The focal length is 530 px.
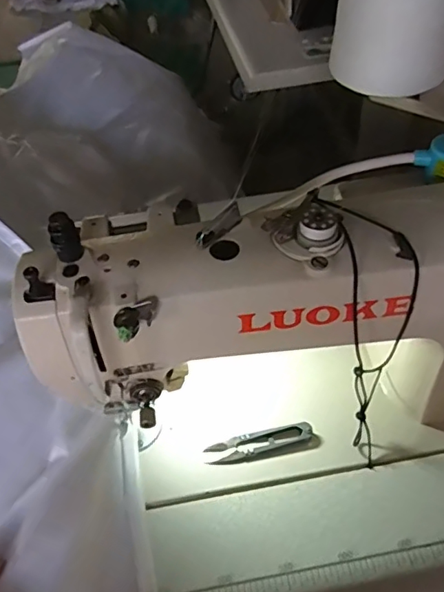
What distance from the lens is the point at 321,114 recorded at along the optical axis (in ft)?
6.940

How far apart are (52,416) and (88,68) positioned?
1.364 m

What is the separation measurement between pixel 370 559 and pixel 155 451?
0.692ft

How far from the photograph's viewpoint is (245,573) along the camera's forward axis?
1.441 ft

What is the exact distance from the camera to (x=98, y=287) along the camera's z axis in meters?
0.355

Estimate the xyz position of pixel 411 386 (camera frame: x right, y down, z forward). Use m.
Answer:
(0.175, 0.083, 0.490)

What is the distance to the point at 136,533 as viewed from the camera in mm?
461

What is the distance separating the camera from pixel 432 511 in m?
0.466

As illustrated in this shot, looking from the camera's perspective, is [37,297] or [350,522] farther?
[350,522]

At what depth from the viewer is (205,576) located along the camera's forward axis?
0.440m

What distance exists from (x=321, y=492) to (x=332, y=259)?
0.234 m

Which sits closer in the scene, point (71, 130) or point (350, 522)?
point (350, 522)

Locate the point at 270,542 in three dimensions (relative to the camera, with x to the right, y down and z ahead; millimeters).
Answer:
(41, 209, 454)

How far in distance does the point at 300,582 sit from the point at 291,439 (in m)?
0.122

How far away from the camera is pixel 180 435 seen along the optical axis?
52.2cm

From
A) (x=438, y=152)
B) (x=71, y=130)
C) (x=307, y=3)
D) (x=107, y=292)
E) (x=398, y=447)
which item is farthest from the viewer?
(x=71, y=130)

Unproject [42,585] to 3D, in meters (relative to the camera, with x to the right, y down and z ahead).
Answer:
(-0.143, 0.231, 0.427)

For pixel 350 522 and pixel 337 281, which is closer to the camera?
pixel 337 281

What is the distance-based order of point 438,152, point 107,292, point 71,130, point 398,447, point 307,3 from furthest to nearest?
point 71,130 > point 307,3 > point 398,447 > point 438,152 > point 107,292

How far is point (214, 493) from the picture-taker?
1.596 feet

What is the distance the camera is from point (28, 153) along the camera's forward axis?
121.2 cm

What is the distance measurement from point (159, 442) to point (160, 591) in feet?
0.422

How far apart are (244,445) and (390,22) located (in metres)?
0.550
